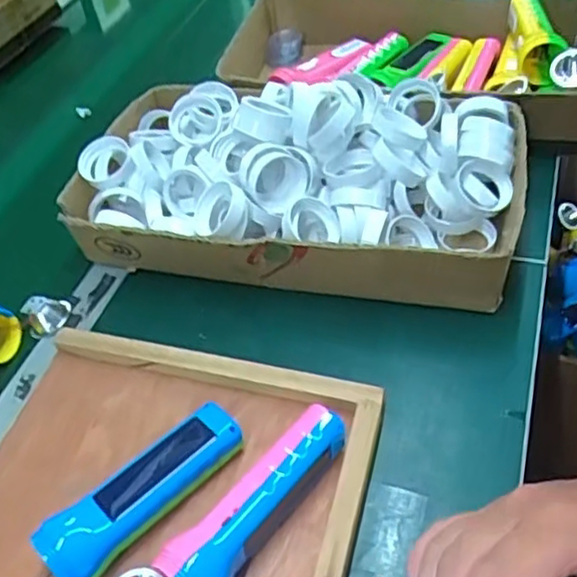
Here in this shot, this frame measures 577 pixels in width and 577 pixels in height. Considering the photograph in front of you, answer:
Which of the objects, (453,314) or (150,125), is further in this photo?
(150,125)

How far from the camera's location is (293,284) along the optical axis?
2.007ft

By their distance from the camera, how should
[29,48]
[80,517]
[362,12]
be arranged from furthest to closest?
[29,48] → [362,12] → [80,517]

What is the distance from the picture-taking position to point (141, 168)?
64.8 cm

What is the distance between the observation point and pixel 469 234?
0.620 meters

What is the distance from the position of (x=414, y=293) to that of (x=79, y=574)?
1.100ft

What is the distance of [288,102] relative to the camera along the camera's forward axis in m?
0.624

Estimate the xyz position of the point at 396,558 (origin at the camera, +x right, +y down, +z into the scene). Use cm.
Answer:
(7.4, 18.3, 45.1)

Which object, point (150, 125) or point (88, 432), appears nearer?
point (88, 432)

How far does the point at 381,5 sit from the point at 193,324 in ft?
1.655

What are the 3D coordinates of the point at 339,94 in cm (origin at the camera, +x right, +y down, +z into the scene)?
(4.8, -18.1, 61.2)

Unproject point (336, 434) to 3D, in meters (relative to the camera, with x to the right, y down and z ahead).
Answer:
(0.034, 0.104, 0.471)

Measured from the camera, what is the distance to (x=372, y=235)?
0.614 metres

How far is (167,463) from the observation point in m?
0.482

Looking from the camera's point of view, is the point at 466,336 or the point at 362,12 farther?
the point at 362,12

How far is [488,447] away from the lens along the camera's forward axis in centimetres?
49.6

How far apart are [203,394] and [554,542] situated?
0.342 m

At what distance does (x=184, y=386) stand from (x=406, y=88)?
0.364 metres

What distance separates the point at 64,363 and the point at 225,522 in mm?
240

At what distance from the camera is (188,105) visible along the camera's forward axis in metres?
0.685

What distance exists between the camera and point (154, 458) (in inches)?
18.87

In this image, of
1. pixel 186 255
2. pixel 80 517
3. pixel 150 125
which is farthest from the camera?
pixel 150 125

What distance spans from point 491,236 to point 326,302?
0.166 m
